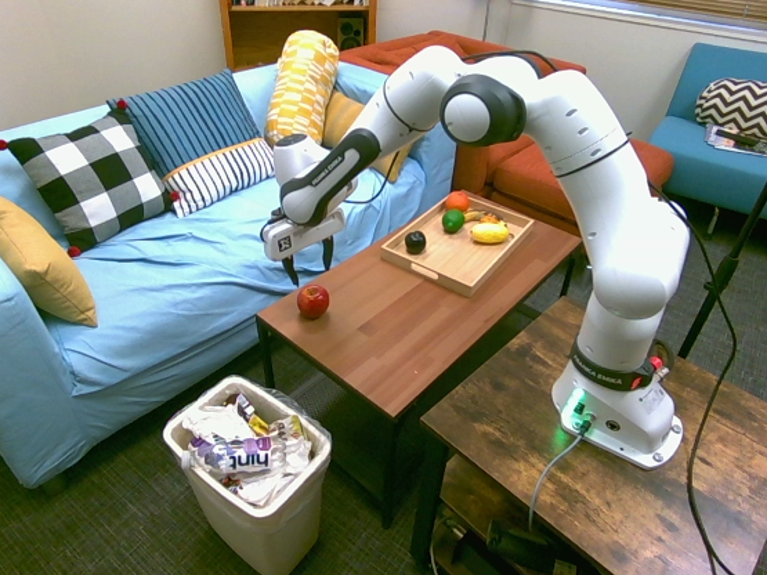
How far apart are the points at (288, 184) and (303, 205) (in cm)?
5.2
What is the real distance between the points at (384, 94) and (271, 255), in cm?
45.0
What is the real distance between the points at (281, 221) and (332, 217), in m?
0.127
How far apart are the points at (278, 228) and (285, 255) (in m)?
0.068
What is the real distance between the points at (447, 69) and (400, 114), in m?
0.102
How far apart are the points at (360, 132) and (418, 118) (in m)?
0.100
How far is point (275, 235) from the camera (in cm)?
116.6
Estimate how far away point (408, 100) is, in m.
0.872
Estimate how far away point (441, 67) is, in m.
0.839
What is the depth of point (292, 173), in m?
1.107
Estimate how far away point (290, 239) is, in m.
1.197
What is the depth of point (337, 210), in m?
1.238
